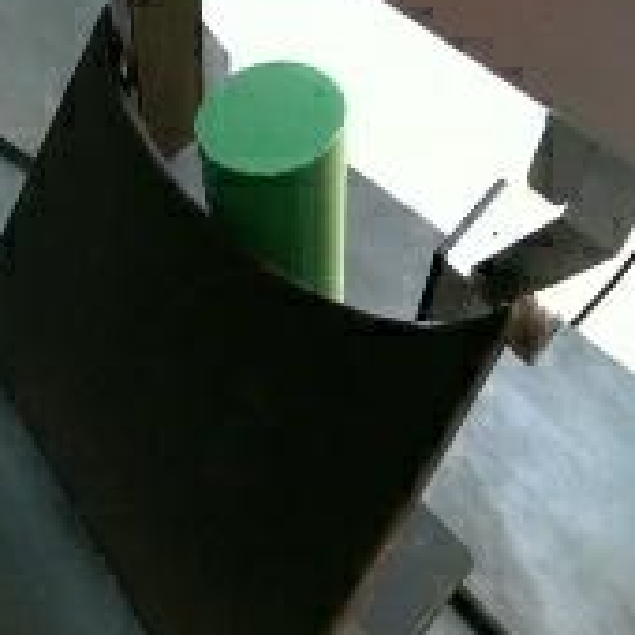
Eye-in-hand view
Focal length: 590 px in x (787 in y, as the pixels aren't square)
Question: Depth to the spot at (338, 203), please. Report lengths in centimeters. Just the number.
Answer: 13

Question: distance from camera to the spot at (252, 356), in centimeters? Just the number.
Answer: 11

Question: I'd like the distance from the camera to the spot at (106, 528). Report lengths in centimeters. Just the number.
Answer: 12

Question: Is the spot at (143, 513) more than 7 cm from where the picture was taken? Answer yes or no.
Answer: yes

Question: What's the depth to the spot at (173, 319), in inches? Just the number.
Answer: 5

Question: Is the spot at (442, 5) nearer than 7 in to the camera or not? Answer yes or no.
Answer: yes

